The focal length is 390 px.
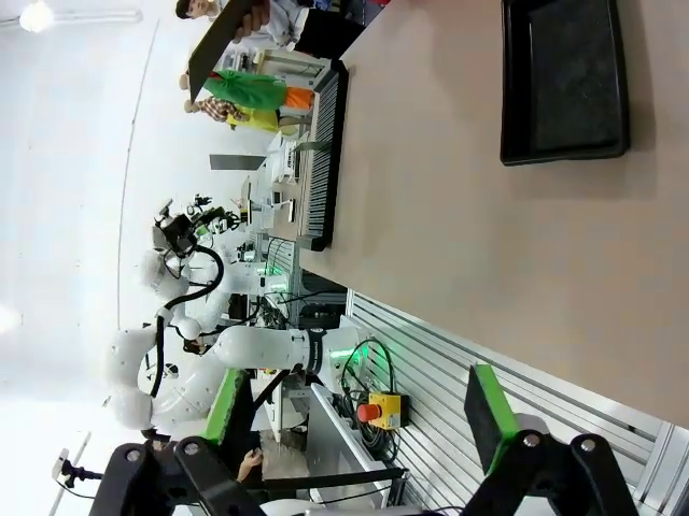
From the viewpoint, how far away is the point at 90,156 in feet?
14.534

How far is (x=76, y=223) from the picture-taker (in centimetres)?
453.9

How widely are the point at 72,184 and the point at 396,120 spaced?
18.148 feet

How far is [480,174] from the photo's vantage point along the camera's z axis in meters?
0.411

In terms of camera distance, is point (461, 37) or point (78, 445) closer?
point (461, 37)

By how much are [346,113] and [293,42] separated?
8.052 feet

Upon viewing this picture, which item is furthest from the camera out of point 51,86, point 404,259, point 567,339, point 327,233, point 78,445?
point 51,86

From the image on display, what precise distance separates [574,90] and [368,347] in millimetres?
850

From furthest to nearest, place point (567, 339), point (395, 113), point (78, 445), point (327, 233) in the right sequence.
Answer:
point (78, 445), point (327, 233), point (395, 113), point (567, 339)

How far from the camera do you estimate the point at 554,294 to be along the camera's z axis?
0.991 feet

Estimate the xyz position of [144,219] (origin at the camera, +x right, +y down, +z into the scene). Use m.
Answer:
(-2.808, -0.651, 4.885)

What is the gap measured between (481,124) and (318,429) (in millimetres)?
1134

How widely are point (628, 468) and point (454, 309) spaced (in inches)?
11.41

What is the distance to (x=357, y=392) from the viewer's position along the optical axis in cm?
100.1

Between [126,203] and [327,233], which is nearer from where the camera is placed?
[327,233]

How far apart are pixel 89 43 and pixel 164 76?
4.472ft

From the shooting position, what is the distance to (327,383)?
1.063 m

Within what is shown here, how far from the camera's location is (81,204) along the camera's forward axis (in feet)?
14.818

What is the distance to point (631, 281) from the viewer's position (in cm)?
22.8

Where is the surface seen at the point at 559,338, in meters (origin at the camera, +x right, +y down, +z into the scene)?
(0.182, 0.061, 0.293)

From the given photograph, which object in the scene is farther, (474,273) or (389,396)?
(389,396)

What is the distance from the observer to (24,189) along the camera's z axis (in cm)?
411.7

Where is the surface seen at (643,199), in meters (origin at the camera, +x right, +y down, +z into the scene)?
(0.214, -0.048, 0.218)
